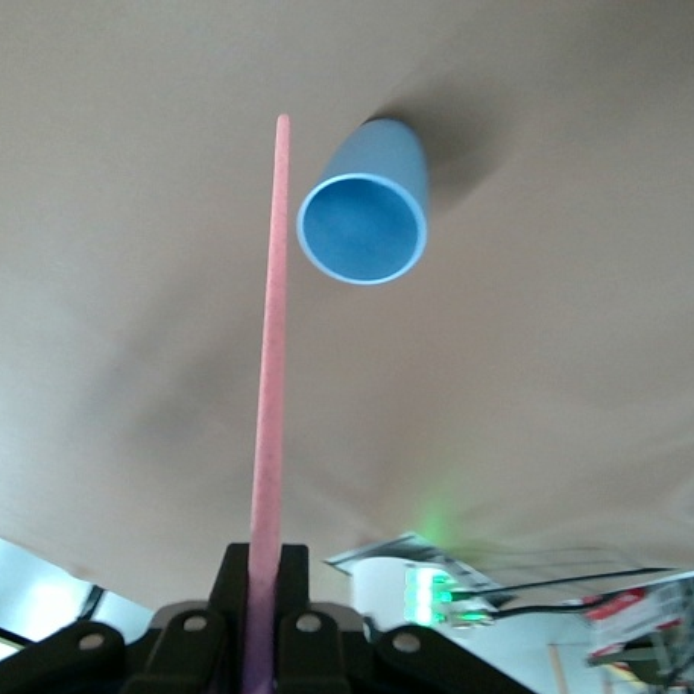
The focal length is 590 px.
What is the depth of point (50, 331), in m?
0.664
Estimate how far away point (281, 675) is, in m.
0.098
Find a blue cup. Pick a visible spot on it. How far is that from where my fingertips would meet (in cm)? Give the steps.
Where the fingertips would meet: pixel (270, 580), depth: about 16.4 cm
Blue cup: pixel (363, 213), depth: about 42.1 cm
Ahead = object depth - fingertip depth = 42.1 - 16.4 = 25.7 cm
Right of the fingertips: about 5.0 cm
Down from the fingertips: about -17.0 cm
Straight-line distance = sqrt(ahead^2 + right^2 + down^2) = sqrt(25.7^2 + 5.0^2 + (-17.0)^2) = 31.2 cm
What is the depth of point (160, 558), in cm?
107.0
